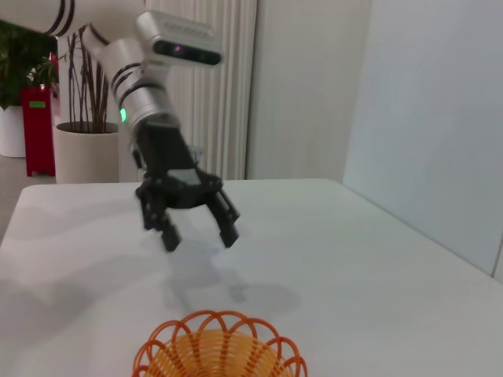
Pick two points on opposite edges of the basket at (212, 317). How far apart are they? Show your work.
Real span ≈ 11.7 cm
Opposite edges: (145, 343), (295, 343)
Span in pixels = 295 - 145 = 150 px
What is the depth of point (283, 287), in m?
0.55
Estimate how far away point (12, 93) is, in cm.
292.8
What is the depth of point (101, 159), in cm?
227.3
